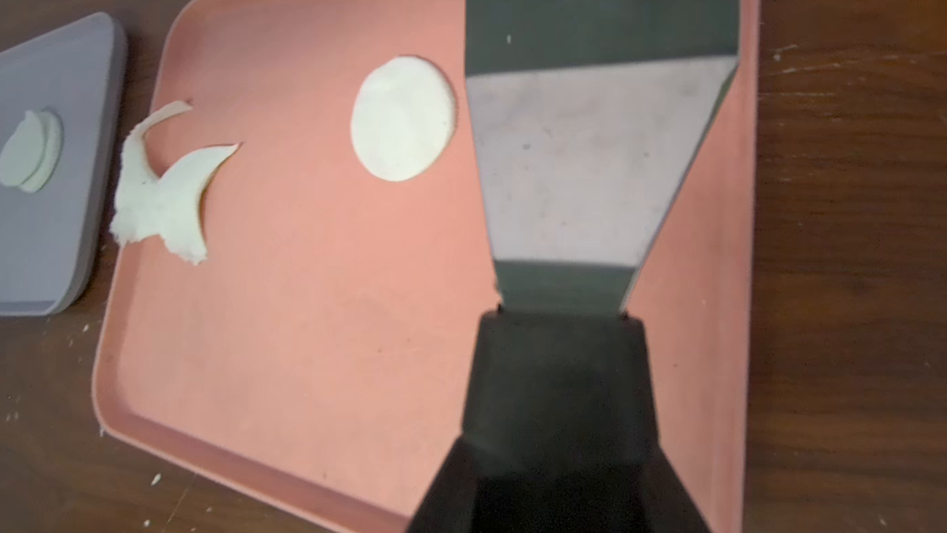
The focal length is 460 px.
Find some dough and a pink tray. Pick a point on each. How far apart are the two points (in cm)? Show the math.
Dough: at (404, 113), depth ~ 25.3 cm
Pink tray: at (285, 359), depth ~ 25.4 cm
Gap across the image ~ 14.2 cm
Depth gap = 25.4 - 25.3 = 0.1 cm
Distance = sqrt(gap across the image**2 + depth gap**2) = sqrt(14.2**2 + 0.1**2) = 14.2 cm
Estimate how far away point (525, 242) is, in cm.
8.3
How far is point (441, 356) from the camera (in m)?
0.22
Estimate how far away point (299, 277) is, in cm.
26.1
